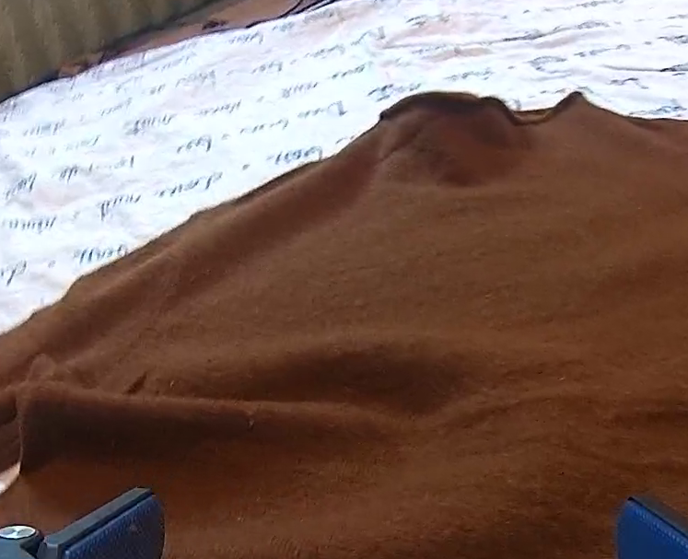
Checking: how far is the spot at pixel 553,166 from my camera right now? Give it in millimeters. 366 millimeters
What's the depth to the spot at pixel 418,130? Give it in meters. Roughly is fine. 0.40 meters
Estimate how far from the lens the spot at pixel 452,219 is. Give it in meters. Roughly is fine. 0.33 meters
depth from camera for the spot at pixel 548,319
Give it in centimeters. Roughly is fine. 26 centimeters
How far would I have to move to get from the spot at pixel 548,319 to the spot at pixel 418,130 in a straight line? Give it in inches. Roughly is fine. 7 inches
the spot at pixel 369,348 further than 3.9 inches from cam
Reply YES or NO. YES
